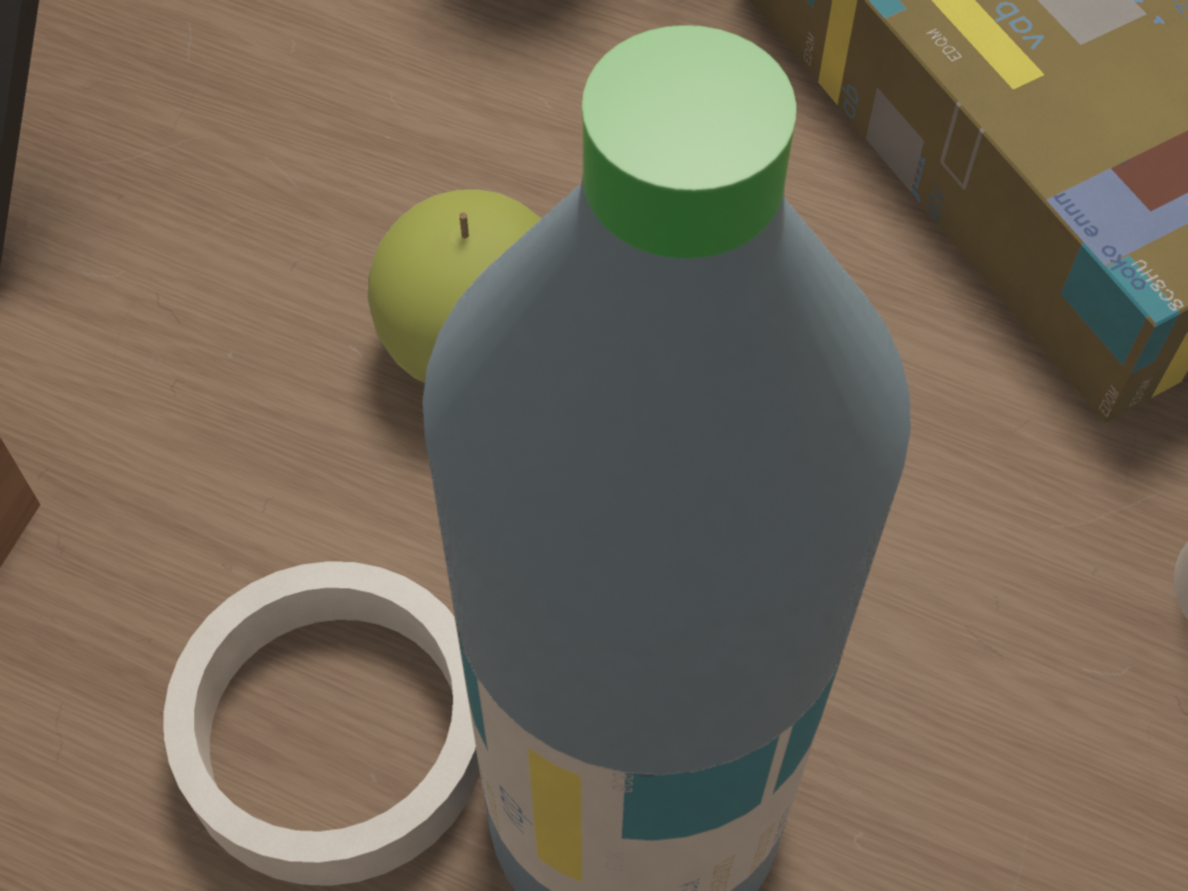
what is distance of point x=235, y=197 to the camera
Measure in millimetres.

621 millimeters

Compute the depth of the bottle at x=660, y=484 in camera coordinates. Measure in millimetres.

270 millimeters

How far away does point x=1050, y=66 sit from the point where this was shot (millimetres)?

575 millimeters

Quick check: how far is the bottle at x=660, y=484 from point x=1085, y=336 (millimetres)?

331 millimeters

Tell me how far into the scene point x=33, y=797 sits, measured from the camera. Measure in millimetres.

508 millimeters

